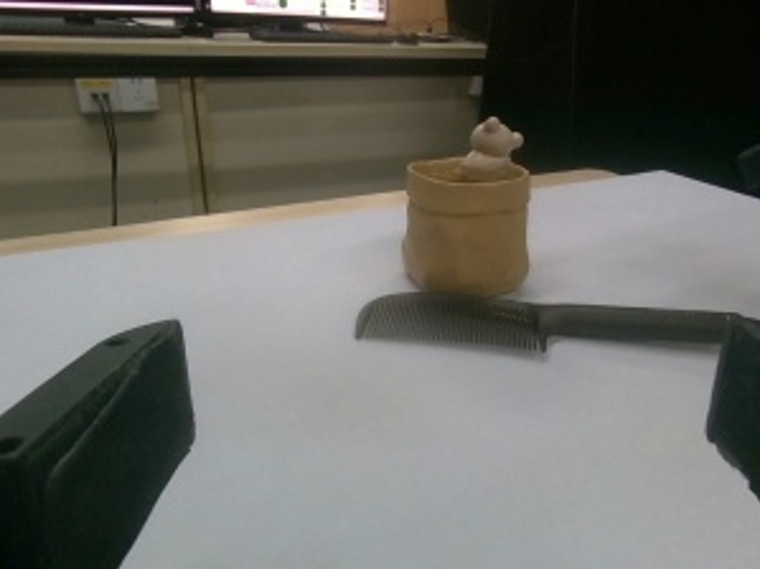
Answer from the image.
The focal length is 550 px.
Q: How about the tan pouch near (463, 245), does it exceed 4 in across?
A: No
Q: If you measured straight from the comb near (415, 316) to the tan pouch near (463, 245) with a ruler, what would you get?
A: 5.3 cm
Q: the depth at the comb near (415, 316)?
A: 32.9 cm
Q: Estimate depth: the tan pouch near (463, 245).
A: 33.6 cm
